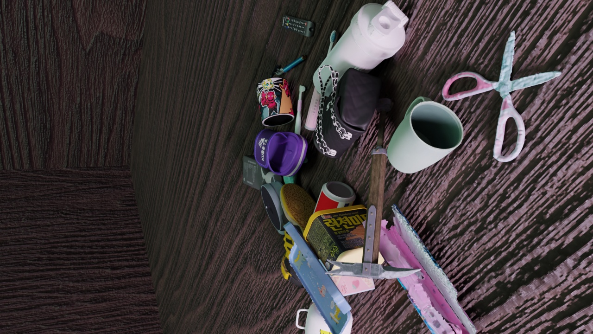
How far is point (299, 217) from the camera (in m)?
0.939
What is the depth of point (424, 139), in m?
0.616
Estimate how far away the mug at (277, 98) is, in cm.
108.1
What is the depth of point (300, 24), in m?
1.014
